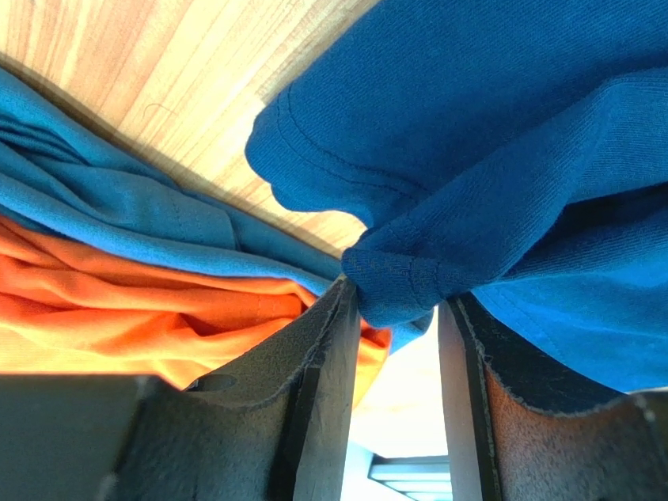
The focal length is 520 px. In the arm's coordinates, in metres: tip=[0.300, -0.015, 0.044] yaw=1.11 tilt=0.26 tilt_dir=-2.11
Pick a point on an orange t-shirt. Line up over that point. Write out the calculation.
Orange t-shirt: pixel (17, 301)
Spot straight below the gripper: (417, 231)
Offset right in the picture ≈ -0.129 m
Offset up in the picture ≈ -0.026 m
Picture right, in the arm's axes = (cos(yaw), sin(yaw)) = (cos(1.11), sin(1.11)) = (0.445, 0.896)
Picture up, in the arm's axes = (-sin(yaw), cos(yaw)) = (-0.896, 0.445)
Move = offset right × picture right + offset up × picture up = -0.129 × (0.445, 0.896) + (-0.026) × (-0.896, 0.445) = (-0.034, -0.127) m
New position = tip + move = (0.300, -0.015) + (-0.034, -0.127) = (0.266, -0.142) m
Distance to move = √((-0.034)² + (-0.127)²) = 0.131 m
Lined up to begin with (within 0.02 m)? 0.131 ≥ 0.02, so no
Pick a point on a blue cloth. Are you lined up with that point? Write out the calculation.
Blue cloth: pixel (593, 122)
Spot straight below the gripper: (417, 231)
Offset right in the picture ≈ 0.040 m
Offset up in the picture ≈ 0.055 m
Picture right, in the arm's axes = (cos(yaw), sin(yaw)) = (cos(1.11), sin(1.11)) = (0.445, 0.896)
Picture up, in the arm's axes = (-sin(yaw), cos(yaw)) = (-0.896, 0.445)
Move = offset right × picture right + offset up × picture up = 0.040 × (0.445, 0.896) + 0.055 × (-0.896, 0.445) = (-0.031, 0.060) m
New position = tip + move = (0.300, -0.015) + (-0.031, 0.060) = (0.269, 0.045) m
Distance to move = √((-0.031)² + 0.060²) = 0.068 m
Lined up (within 0.02 m)? 0.068 ≥ 0.02, so no
